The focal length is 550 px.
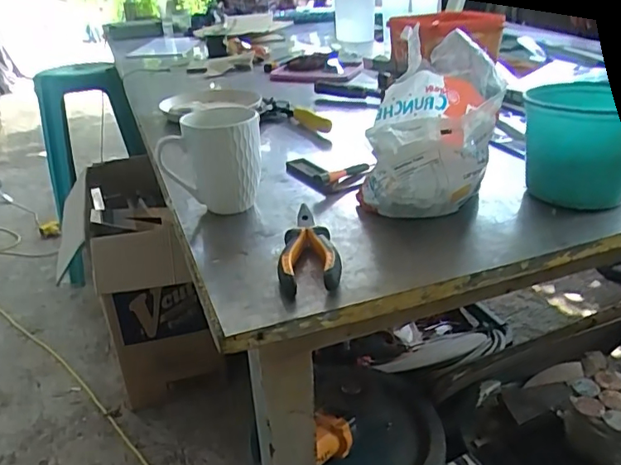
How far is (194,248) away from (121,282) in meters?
0.614

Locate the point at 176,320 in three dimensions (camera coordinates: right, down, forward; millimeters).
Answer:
(-312, 206, 1274)

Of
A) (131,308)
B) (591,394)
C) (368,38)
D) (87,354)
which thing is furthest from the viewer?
(368,38)

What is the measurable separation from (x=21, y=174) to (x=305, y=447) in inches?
98.18

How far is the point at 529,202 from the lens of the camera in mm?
607

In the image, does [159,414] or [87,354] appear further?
[87,354]

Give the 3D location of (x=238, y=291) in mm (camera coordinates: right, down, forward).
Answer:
(-62, 51, 470)

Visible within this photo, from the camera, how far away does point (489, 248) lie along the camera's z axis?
1.704 feet

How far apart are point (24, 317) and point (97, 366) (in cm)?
37.3

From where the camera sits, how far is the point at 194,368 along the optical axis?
4.522ft

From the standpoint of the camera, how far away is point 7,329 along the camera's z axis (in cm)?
167.8

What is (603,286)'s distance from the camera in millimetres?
1839

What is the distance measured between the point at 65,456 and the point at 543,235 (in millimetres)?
1186

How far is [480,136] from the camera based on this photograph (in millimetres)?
528

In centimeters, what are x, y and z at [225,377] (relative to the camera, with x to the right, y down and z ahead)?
(-21.8, 37.3, 140.4)

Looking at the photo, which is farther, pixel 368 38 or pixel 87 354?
pixel 368 38

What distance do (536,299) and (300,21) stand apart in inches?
51.29

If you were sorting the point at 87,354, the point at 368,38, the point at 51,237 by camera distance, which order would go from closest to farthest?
1. the point at 87,354
2. the point at 368,38
3. the point at 51,237

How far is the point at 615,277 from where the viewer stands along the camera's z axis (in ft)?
6.017

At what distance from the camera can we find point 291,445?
0.545m

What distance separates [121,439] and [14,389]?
1.262 feet

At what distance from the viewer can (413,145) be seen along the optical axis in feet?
1.669

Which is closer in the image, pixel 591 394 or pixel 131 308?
pixel 591 394
